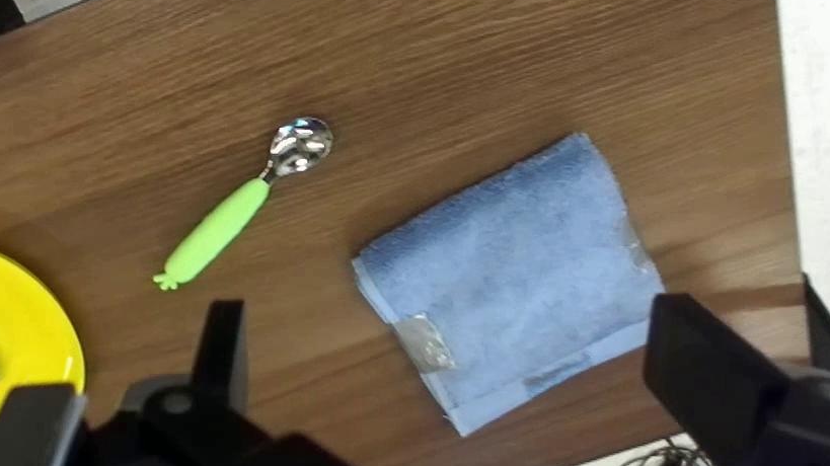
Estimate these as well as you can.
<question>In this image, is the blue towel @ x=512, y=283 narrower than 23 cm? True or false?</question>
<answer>True</answer>
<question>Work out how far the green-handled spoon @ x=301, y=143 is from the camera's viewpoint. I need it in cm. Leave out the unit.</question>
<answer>45.0</answer>
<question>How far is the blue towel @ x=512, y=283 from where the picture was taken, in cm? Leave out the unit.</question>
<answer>48.6</answer>
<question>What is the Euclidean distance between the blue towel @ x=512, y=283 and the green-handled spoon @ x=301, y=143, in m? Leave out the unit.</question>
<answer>0.166</answer>
